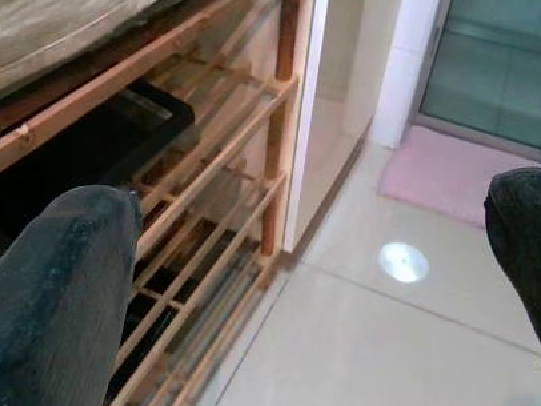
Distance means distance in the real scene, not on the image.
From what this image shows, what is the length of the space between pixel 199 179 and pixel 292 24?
258 mm

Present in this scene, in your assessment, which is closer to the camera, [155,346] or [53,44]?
[53,44]

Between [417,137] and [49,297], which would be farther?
[417,137]

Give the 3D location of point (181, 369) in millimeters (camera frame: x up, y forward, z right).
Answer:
(-243, 822, -131)

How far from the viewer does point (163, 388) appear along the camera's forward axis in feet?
2.512

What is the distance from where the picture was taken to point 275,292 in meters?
0.980

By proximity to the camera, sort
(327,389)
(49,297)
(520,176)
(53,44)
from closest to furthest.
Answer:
(49,297), (520,176), (53,44), (327,389)

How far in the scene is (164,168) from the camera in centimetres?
59.7

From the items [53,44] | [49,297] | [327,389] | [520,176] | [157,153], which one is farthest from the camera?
[327,389]

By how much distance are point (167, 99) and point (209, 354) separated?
1.437 ft

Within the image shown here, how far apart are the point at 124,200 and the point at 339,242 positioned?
986 millimetres

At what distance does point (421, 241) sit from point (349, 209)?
0.157 m

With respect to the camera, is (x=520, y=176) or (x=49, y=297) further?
(x=520, y=176)

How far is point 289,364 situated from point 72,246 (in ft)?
2.847

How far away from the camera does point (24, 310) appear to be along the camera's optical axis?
0.203 ft

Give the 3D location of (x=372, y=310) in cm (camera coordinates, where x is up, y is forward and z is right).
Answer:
(-18.7, 96.6, 17.8)

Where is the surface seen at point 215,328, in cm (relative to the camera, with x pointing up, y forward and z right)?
(-20.6, 92.2, -9.3)

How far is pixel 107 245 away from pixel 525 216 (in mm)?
65

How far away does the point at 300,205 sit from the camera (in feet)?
3.016

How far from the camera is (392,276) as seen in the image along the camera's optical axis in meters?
1.016

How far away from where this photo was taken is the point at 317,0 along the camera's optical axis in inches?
26.28

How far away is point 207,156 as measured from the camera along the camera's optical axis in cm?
64.4

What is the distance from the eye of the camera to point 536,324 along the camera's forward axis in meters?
0.088
